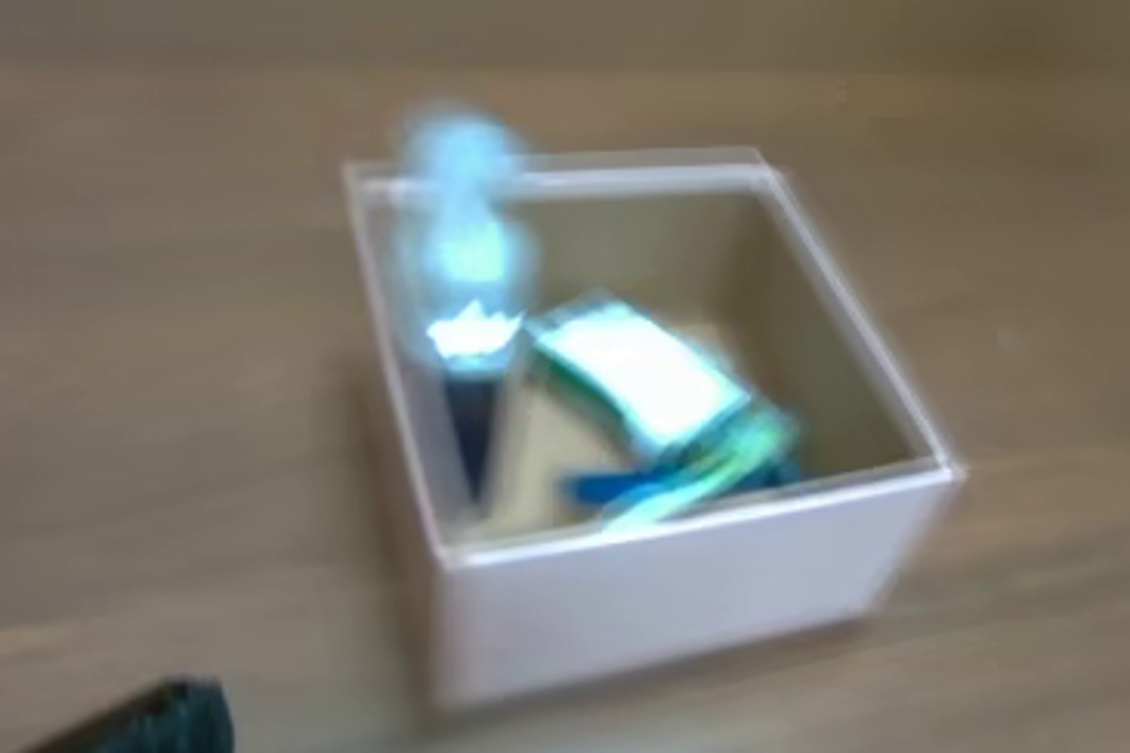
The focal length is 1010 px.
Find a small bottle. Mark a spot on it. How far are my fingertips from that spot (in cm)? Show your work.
Where the fingertips would meet: at (695, 741), depth ≈ 9.5 cm
Small bottle: at (464, 245), depth ≈ 33.8 cm
Forward = object depth − fingertip depth = 33.8 − 9.5 = 24.3 cm
Right of the fingertips ≈ -8.0 cm
Down from the fingertips ≈ -8.1 cm
Straight-line distance = √(forward² + right² + down²) = √(24.3² + (-8.0)² + (-8.1)²) = 26.8 cm
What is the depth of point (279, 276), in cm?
47.8
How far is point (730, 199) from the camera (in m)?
0.48
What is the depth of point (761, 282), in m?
0.50
